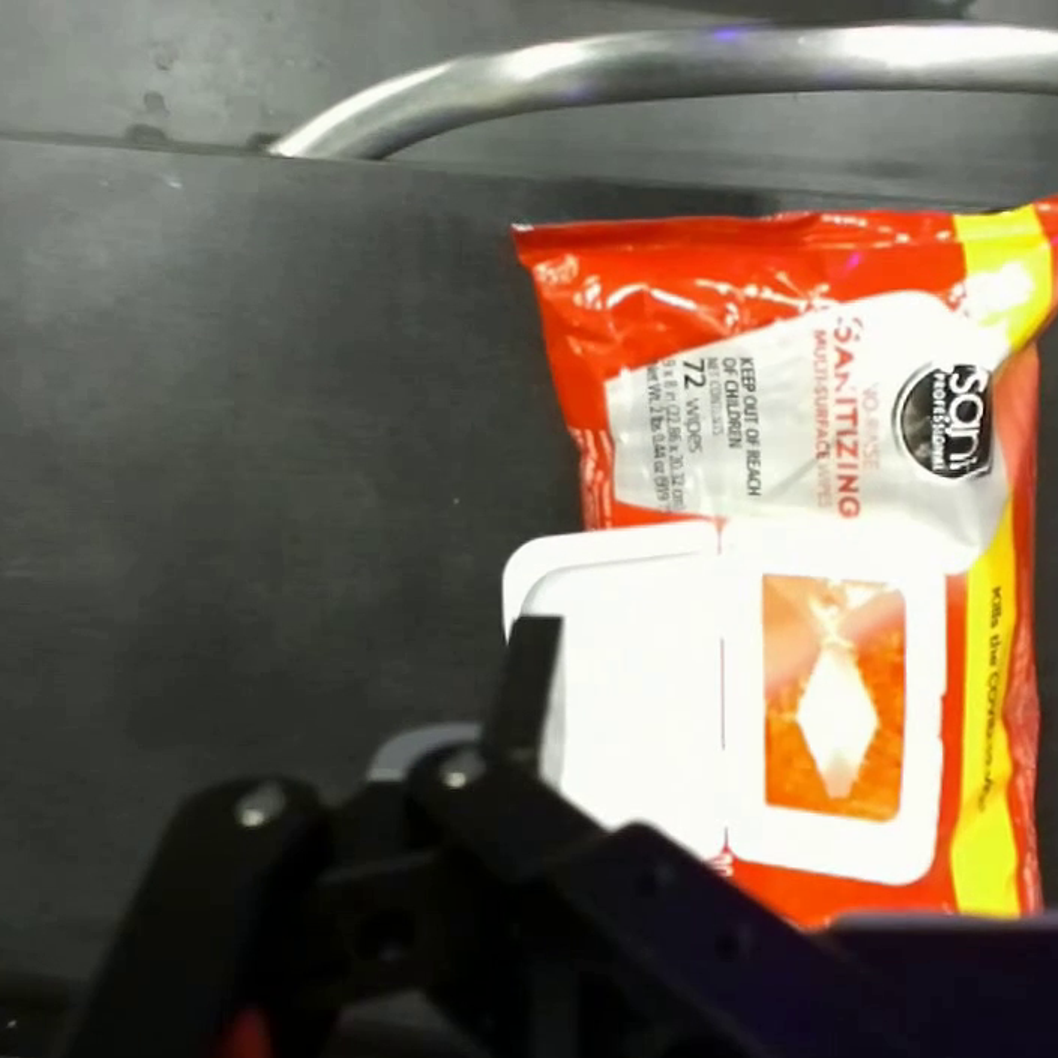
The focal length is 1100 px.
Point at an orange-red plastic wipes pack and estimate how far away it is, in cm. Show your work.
Location: (796, 718)
Opposite edges: (543, 539), (1033, 557)
Apparent span = sqrt((1033 - 543)**2 + (557 - 539)**2) = 490 px
Real span ~ 14.4 cm
Distance from the camera = focal length * real span / apparent span = 1100 * 14.4 / 490 = 32.3 cm
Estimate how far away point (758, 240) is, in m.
0.301
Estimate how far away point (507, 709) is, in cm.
12.8
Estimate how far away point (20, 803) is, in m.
0.390
